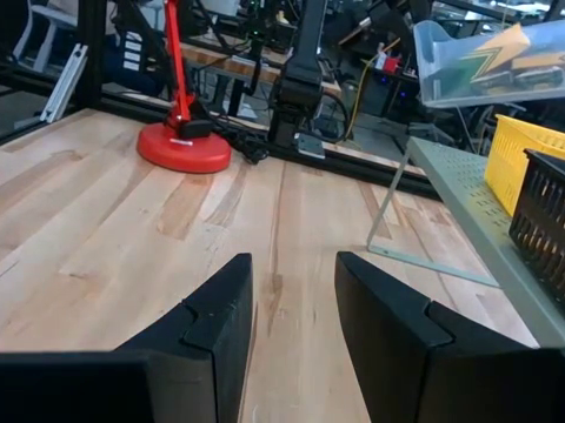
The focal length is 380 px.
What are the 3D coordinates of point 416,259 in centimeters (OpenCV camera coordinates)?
(17.6, 6.3, 51.3)

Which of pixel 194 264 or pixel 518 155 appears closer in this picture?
pixel 518 155

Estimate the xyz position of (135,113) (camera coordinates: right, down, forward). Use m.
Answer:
(-0.267, -0.179, 0.685)

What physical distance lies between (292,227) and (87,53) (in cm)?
47.4

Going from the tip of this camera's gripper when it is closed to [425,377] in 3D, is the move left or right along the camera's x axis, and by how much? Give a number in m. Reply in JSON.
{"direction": "right", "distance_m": 0.017}

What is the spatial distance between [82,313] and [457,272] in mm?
442

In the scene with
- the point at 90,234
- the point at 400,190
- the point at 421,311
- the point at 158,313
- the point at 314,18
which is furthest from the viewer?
the point at 400,190

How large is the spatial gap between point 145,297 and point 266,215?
21.8 centimetres

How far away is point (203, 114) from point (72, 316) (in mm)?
429

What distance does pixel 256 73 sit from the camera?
153.2cm

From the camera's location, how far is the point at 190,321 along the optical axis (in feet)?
0.218

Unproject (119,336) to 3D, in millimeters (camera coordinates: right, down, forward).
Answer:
(-124, 95, 286)

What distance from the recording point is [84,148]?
53.2 centimetres

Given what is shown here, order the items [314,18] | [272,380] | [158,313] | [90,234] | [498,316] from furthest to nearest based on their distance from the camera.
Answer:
[314,18]
[498,316]
[90,234]
[158,313]
[272,380]

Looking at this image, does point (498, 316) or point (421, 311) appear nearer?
point (421, 311)

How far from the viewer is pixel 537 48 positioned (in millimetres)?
368

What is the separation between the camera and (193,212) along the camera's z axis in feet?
1.533

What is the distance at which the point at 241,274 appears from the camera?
8.9cm

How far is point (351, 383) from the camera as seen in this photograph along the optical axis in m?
0.308

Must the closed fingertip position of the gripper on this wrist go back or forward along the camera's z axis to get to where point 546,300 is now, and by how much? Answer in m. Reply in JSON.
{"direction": "forward", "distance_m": 0.078}

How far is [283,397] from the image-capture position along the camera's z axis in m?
0.280

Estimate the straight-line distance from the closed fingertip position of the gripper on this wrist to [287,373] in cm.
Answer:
22.0

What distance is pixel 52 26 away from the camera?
67.3cm

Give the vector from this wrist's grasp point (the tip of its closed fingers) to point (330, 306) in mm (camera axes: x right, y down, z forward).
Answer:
(41, 76, 273)

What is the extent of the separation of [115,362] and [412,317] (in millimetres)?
53

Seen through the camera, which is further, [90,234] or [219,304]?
[90,234]

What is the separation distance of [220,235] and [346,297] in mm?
351
